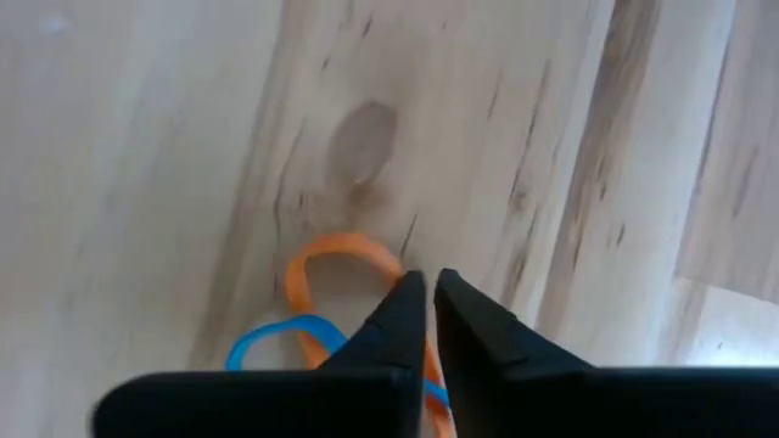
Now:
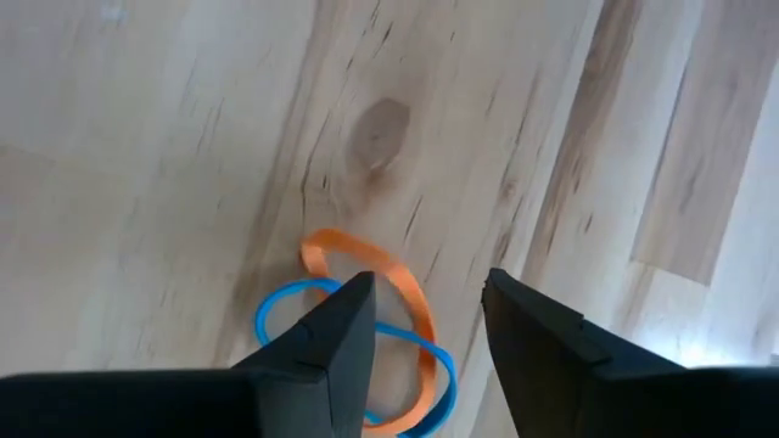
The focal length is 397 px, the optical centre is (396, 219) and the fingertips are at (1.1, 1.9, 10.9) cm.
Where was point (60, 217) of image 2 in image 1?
out of view
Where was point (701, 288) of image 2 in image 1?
[770, 307]
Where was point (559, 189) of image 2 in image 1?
[582, 196]
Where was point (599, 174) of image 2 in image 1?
[629, 177]
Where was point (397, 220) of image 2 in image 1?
[389, 238]
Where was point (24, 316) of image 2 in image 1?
out of view
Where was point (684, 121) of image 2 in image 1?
[730, 113]
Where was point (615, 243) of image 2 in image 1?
[654, 256]
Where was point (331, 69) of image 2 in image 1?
[304, 71]
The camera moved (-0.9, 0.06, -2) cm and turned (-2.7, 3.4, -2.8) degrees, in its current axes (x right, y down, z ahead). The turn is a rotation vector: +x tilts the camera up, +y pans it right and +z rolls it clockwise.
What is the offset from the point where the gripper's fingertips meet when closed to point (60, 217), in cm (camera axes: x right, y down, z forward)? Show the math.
Match in image 1: out of view, so can't triangulate
Depth by eye ≈ 11.0 cm
Right of the camera ≈ -9.5 cm
Down from the camera ≈ -0.1 cm
Offset = (right, down, depth) - fingertips = (-9.5, -0.1, 11.0) - (1.1, 1.9, 10.9) = (-10.6, -2.0, 0.1) cm
Is that point where the fingertips would close? no
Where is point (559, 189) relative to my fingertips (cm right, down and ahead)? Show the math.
Match in image 1: (582, 196)
Lens distortion: small
Corrected for the turn = (582, 196) rotated by (2.7, -3.4, 2.8) degrees = (556, 186)
Parallax in x = 556 - 559 = -3 px, too small to triangulate
Depth by eye ≈ 14.7 cm
Right of the camera = (x - centre x) × depth / focal length = (559 - 396) × 14.7 / 397 = 6.0 cm
Down from the camera = (y - centre y) × depth / focal length = (189 - 219) × 14.7 / 397 = -1.1 cm
Offset = (right, down, depth) - fingertips = (6.0, -1.1, 14.7) - (1.1, 1.9, 10.9) = (4.9, -3.0, 3.8) cm
Is that point where the fingertips would close? no
